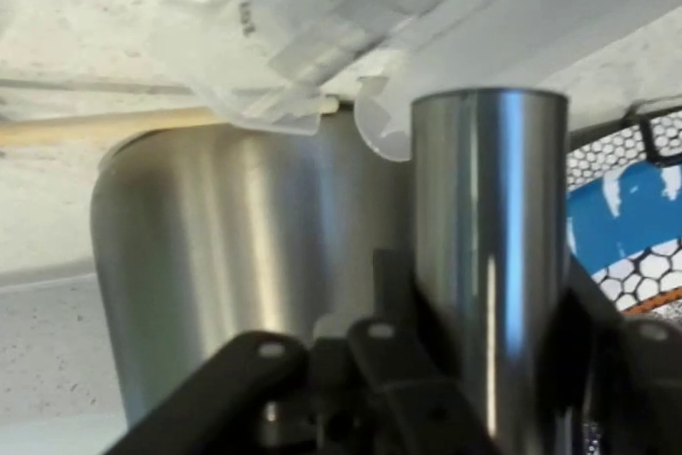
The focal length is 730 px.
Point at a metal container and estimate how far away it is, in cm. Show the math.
Position in the image: (490, 249)
Opposite edges: (415, 272), (566, 272)
Apparent size = 566 - 415 = 151 px
Physical size ≈ 2.8 cm
Depth = focal length · physical size / apparent size = 730 · 2.8 / 151 = 13.5 cm
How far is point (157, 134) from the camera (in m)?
0.265
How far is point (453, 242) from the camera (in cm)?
13.5
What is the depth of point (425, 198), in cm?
14.1
